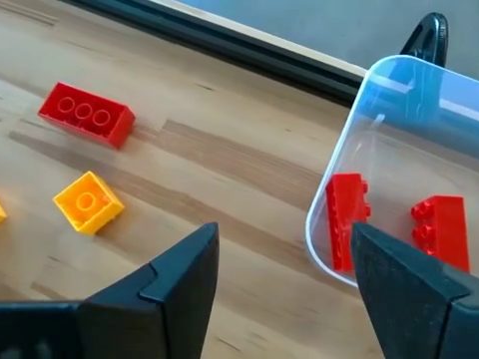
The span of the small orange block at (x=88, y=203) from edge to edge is 0.035 m.
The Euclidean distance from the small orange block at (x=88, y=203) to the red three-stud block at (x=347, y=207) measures 0.183 m.
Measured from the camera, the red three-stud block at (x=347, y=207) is 0.215 m away.
